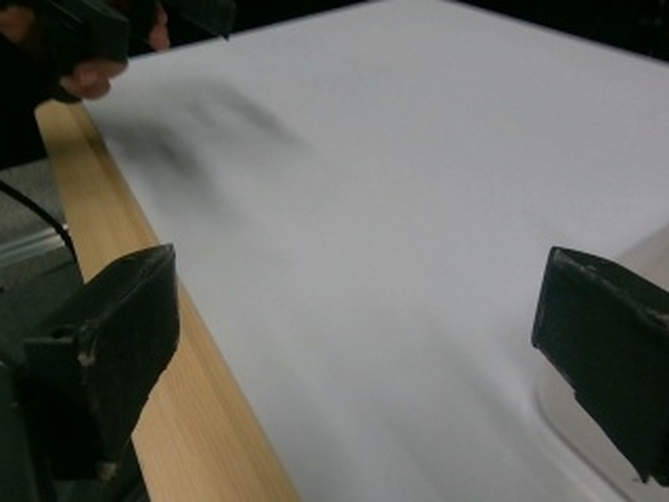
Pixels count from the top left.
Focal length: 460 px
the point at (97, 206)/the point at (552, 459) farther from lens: the point at (97, 206)
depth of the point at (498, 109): 401 mm
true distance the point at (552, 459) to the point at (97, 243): 300 mm
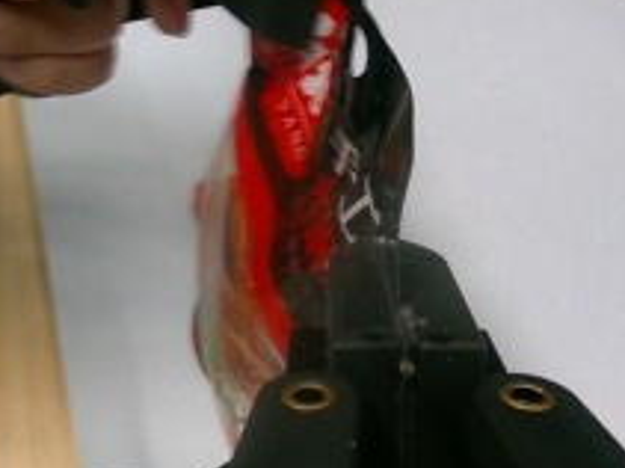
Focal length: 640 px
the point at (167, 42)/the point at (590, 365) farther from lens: the point at (167, 42)
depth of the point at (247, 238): 163 mm
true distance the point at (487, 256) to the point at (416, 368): 302 mm
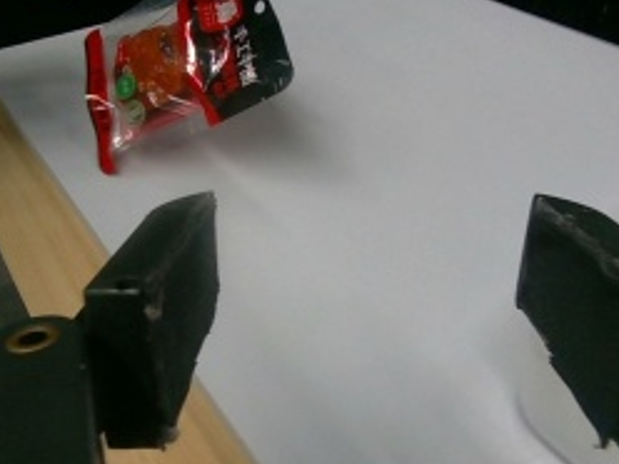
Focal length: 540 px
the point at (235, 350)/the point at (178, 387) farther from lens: the point at (235, 350)
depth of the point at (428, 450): 235 mm
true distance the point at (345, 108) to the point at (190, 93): 134 mm
